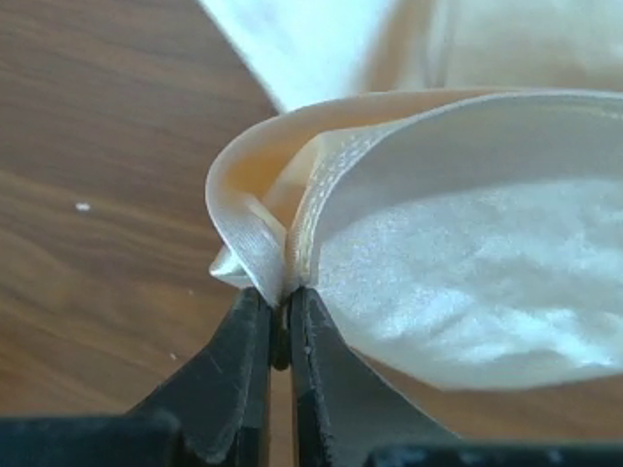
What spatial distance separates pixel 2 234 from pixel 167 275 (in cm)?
10.8

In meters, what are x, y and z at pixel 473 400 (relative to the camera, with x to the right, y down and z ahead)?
(0.066, 0.068, 0.287)

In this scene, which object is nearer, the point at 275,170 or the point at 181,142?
the point at 275,170

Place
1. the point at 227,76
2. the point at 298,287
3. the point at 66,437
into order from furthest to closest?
the point at 227,76 → the point at 298,287 → the point at 66,437

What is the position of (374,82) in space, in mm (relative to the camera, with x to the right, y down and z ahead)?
(21, -52, 239)

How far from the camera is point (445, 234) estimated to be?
0.635 feet

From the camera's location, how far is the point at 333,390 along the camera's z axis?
0.293 ft

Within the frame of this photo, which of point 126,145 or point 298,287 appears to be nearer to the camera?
point 298,287

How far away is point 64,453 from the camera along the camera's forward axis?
0.108 feet

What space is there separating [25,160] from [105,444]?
0.33 m

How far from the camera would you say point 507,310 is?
8.30 inches

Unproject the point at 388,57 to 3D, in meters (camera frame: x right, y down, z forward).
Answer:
(0.026, -0.059, 0.234)

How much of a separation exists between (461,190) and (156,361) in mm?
232

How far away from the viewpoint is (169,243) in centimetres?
32.1

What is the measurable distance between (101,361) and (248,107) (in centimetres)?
19.4

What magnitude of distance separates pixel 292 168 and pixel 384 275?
5.4cm

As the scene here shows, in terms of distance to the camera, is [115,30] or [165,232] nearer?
[115,30]

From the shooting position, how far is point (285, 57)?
0.25 metres

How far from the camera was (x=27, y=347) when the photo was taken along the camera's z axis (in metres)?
0.41

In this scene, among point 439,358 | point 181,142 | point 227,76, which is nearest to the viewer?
point 439,358

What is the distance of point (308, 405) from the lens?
3.33 inches

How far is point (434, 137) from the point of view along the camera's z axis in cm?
17.3

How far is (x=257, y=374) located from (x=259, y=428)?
0.02 m
